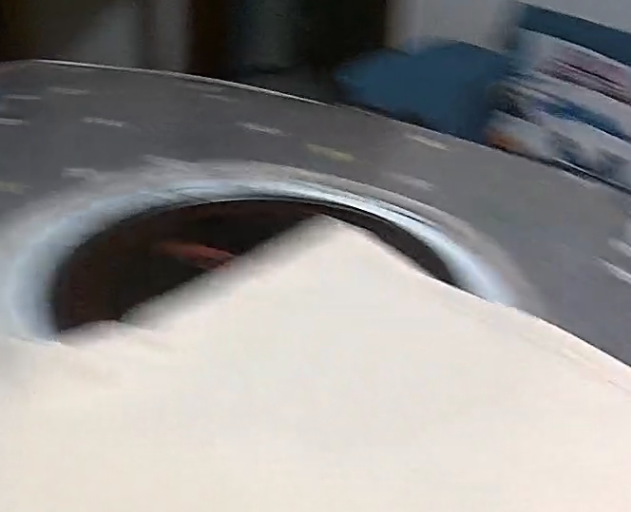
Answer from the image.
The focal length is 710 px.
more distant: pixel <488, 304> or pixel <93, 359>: pixel <488, 304>
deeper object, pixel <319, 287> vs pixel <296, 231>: pixel <296, 231>
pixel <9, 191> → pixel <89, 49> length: 255.9 centimeters
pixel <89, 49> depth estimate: 278.7 centimeters
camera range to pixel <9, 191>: 47.3 centimeters
